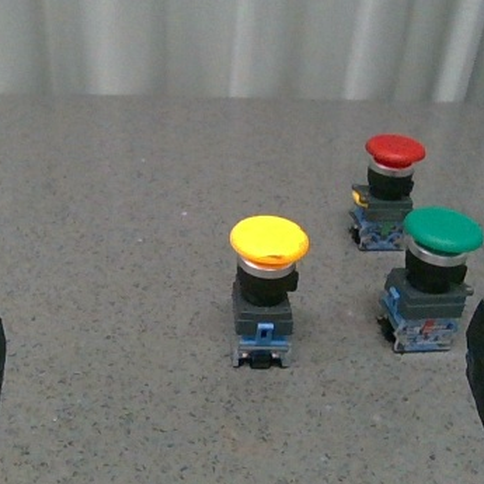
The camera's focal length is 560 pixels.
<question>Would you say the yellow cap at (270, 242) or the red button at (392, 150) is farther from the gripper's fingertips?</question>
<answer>the red button</answer>
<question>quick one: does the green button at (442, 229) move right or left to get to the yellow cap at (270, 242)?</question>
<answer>left</answer>
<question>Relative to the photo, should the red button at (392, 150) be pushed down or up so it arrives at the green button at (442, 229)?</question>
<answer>down</answer>
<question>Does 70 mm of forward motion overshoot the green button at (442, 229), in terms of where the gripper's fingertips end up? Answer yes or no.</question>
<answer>no</answer>
